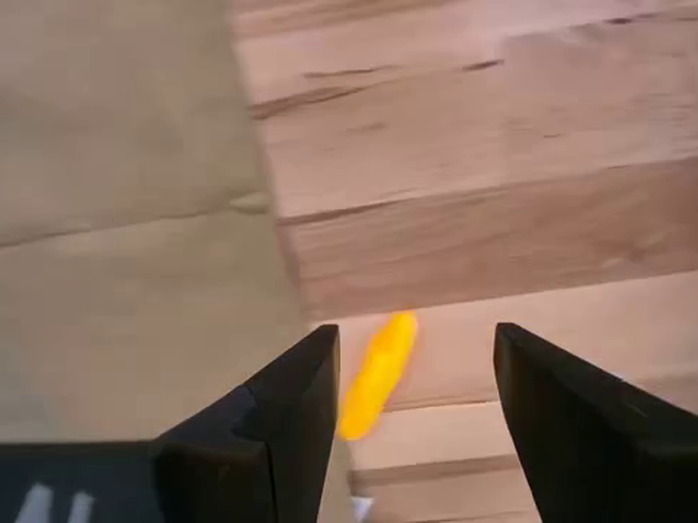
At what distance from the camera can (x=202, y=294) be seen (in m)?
0.181

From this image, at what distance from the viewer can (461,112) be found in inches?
5.72

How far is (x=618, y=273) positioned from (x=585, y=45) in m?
0.083

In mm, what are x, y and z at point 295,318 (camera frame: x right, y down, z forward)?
(-20, 22, 185)

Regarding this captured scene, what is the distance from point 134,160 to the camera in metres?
0.157

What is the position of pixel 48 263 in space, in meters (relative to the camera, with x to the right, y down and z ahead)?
(-0.108, 0.001, 0.176)

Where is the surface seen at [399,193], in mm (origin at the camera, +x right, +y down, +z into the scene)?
(17, -23, 159)

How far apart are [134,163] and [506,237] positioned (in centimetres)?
12.8

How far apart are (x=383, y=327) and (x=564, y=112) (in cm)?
9.9

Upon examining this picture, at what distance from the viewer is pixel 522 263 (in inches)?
6.71

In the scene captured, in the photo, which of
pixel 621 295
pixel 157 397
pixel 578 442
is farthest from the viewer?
pixel 157 397

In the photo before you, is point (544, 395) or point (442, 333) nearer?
point (544, 395)

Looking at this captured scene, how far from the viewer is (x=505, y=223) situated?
0.163 meters

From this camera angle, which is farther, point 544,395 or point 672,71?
point 672,71

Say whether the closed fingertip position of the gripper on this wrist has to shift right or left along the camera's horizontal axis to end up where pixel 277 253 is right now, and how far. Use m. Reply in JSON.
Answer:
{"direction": "left", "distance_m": 0.042}

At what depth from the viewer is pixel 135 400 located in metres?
0.209

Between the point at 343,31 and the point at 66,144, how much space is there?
0.095 meters

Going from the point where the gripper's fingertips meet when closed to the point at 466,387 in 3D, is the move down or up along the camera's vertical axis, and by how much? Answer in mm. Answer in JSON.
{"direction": "down", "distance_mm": 35}

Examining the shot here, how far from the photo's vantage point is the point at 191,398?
0.682 ft

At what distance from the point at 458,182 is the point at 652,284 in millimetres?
87

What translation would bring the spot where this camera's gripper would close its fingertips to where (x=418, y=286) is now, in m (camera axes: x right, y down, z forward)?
(0.009, -0.009, 0.069)

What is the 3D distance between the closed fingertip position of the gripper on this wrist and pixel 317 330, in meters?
0.024

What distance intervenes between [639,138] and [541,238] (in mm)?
44

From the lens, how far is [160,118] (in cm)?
15.0

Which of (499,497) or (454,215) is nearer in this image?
(454,215)

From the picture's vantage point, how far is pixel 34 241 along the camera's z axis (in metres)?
0.172

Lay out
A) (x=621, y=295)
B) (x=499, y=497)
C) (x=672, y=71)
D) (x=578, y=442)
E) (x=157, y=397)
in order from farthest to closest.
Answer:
(x=499, y=497) > (x=157, y=397) > (x=621, y=295) > (x=672, y=71) > (x=578, y=442)
